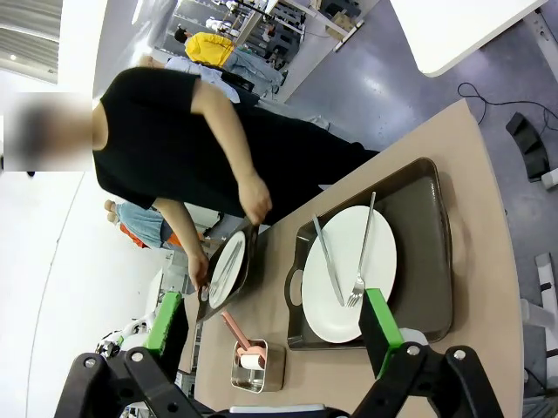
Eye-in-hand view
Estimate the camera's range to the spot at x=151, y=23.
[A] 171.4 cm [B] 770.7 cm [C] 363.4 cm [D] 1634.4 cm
C
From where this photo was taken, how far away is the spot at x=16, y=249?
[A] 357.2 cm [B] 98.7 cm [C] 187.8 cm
A
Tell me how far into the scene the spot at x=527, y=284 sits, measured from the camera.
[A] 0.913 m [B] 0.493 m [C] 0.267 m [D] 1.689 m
A
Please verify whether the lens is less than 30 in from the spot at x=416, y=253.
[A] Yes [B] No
A
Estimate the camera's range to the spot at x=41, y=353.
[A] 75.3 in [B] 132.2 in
B
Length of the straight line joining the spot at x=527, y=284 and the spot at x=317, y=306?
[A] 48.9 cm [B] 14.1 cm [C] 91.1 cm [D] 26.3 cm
C
